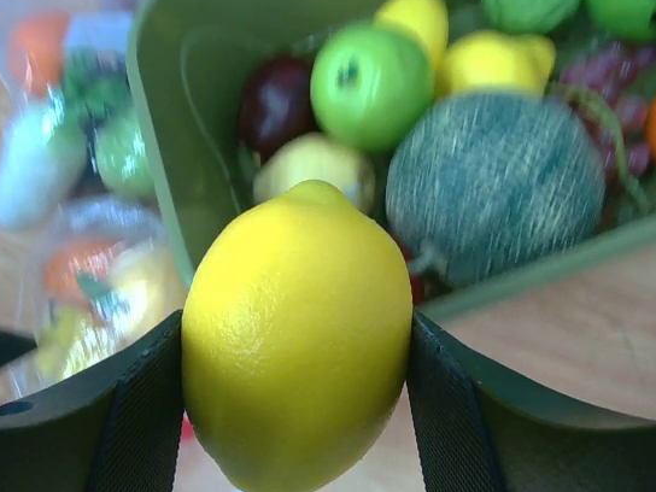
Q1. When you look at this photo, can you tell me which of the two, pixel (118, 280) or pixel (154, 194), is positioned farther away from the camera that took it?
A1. Pixel (154, 194)

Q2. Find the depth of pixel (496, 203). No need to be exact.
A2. ~24 centimetres

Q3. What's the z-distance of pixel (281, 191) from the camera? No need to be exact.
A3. ~32 centimetres

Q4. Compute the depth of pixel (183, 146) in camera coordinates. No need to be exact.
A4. ~29 centimetres

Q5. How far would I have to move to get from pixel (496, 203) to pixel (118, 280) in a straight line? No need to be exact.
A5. ~24 centimetres

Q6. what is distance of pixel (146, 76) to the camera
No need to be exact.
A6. ~28 centimetres

